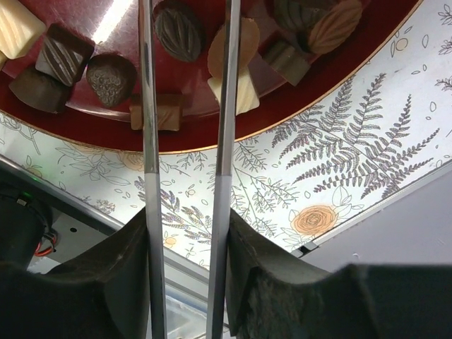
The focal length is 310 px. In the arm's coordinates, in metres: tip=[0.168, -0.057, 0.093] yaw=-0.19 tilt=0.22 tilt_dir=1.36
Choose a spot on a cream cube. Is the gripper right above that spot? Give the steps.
Cream cube: pixel (9, 26)
Spot straight below the gripper: (188, 137)
Error right in the picture ≈ -0.096 m
Error up in the picture ≈ 0.070 m
Picture right, in the arm's axes = (cos(yaw), sin(yaw)) = (cos(-0.19), sin(-0.19)) = (0.982, -0.189)
Picture up, in the arm's axes = (-sin(yaw), cos(yaw)) = (0.189, 0.982)
Move = error right × picture right + error up × picture up = -0.096 × (0.982, -0.189) + 0.070 × (0.189, 0.982) = (-0.081, 0.087) m
Goal = tip + move = (0.168, -0.057) + (-0.081, 0.087) = (0.087, 0.030) m
Distance to move = √((-0.081)² + 0.087²) = 0.119 m
Lined up (within 0.02 m)? 0.119 ≥ 0.02, so no
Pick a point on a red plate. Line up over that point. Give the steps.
Red plate: pixel (90, 125)
Spot straight below the gripper: (188, 137)
Error right in the picture ≈ -0.066 m
Error up in the picture ≈ 0.007 m
Picture right, in the arm's axes = (cos(yaw), sin(yaw)) = (cos(-0.19), sin(-0.19)) = (0.982, -0.189)
Picture up, in the arm's axes = (-sin(yaw), cos(yaw)) = (0.189, 0.982)
Move = error right × picture right + error up × picture up = -0.066 × (0.982, -0.189) + 0.007 × (0.189, 0.982) = (-0.063, 0.019) m
Goal = tip + move = (0.168, -0.057) + (-0.063, 0.019) = (0.105, -0.038) m
Distance to move = √((-0.063)² + 0.019²) = 0.066 m
Lined up before the move (within 0.02 m)? 0.066 ≥ 0.02, so no
